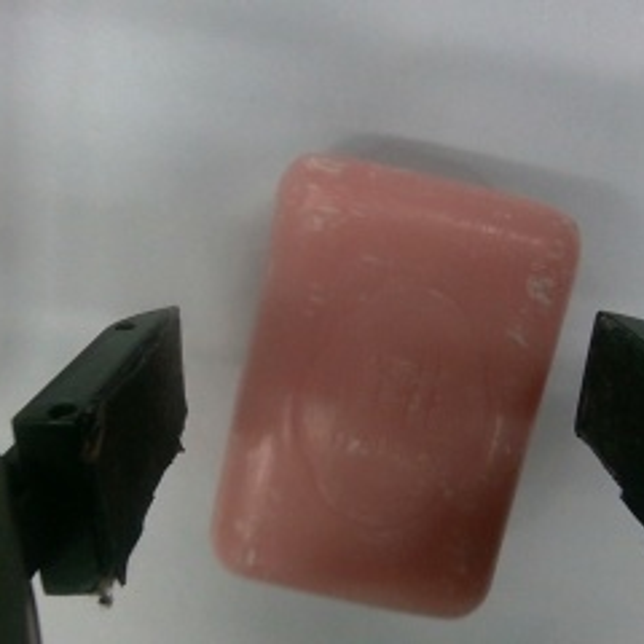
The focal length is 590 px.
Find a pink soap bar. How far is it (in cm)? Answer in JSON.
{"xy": [425, 261], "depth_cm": 9.5}
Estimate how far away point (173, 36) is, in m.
0.118
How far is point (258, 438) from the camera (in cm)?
10.1
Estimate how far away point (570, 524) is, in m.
0.135
